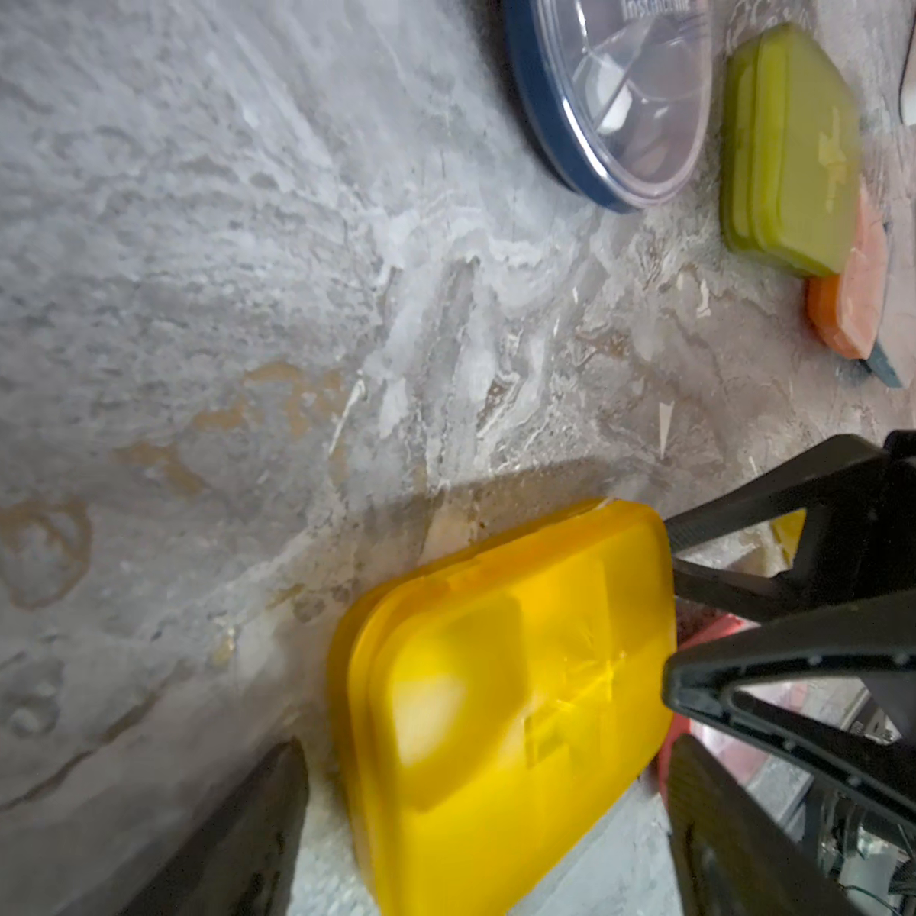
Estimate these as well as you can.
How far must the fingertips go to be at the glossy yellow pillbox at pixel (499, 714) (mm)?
8 millimeters, roughly.
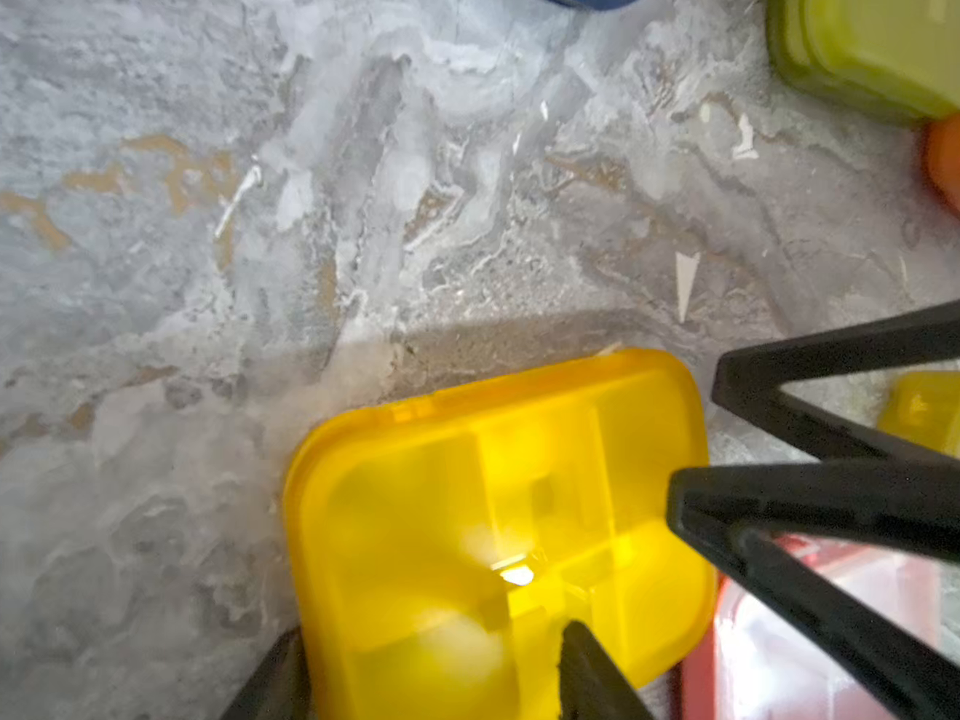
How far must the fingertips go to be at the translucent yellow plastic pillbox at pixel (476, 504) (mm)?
29 millimeters, roughly.
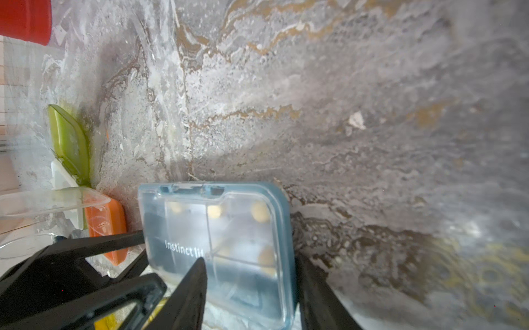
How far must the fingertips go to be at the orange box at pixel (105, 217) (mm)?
182 millimeters, roughly.
